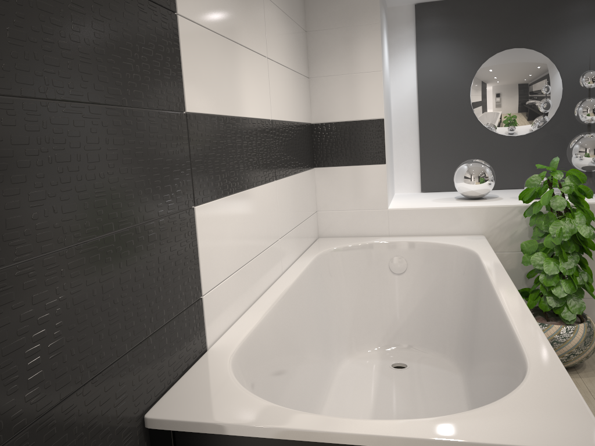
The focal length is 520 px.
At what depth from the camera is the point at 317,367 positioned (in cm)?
250

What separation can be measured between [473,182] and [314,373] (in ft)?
5.35

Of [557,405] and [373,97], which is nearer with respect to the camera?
[557,405]

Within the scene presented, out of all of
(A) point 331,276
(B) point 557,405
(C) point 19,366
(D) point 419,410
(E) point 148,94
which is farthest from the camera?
(A) point 331,276

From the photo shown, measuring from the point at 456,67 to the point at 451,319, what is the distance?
6.23 ft

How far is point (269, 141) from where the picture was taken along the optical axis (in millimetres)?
2328

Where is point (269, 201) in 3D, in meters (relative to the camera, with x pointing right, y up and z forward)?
(-0.13, 0.02, 2.30)

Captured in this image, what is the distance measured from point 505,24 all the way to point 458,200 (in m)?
1.34

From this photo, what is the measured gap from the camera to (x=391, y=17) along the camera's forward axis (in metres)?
3.85

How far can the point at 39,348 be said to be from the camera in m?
0.91

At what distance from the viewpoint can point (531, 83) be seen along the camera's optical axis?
3615 millimetres

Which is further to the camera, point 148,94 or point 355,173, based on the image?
point 355,173

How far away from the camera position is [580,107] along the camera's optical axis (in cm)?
329

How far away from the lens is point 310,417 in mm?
1170

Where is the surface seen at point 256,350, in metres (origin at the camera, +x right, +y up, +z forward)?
(-0.14, -0.49, 1.76)

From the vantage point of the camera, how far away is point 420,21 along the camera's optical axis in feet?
12.4

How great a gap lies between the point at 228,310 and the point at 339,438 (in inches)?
30.1

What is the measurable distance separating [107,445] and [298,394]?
3.82ft

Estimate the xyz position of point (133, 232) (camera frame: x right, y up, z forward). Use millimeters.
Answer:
(-388, -63, 1222)

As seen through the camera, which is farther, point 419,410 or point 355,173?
point 355,173

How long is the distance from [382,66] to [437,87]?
2.93 feet

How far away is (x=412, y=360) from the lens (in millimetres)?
2907

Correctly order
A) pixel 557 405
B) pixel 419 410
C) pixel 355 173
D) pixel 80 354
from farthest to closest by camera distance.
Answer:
1. pixel 355 173
2. pixel 419 410
3. pixel 557 405
4. pixel 80 354
